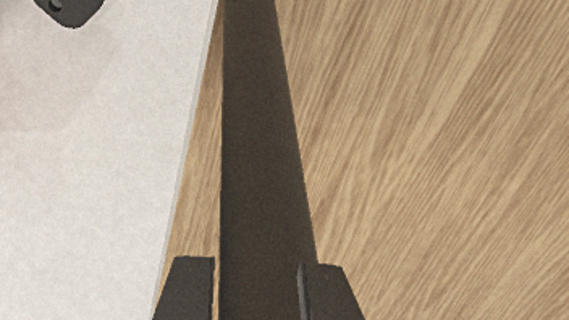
Out of the spot at pixel column 476, row 315 and the spot at pixel column 36, row 299, closest to the camera is the spot at pixel column 36, row 299.
Going straight from the spot at pixel column 459, row 215 to the spot at pixel column 7, row 296 covers 1285 mm.
Of the two, the spot at pixel column 7, row 296 and the spot at pixel column 366, row 52, the farther is the spot at pixel column 366, row 52.
The scene depth at the spot at pixel column 471, row 57 is 1158 mm.
Measured from the camera, the farther of the spot at pixel column 16, row 139 and the spot at pixel column 459, row 215 is the spot at pixel column 459, row 215.
The spot at pixel column 16, row 139 and the spot at pixel column 36, row 299 are 89 mm apart.
The 3D distance between the spot at pixel column 476, row 315 and the spot at pixel column 471, row 57 comes to 815 mm.
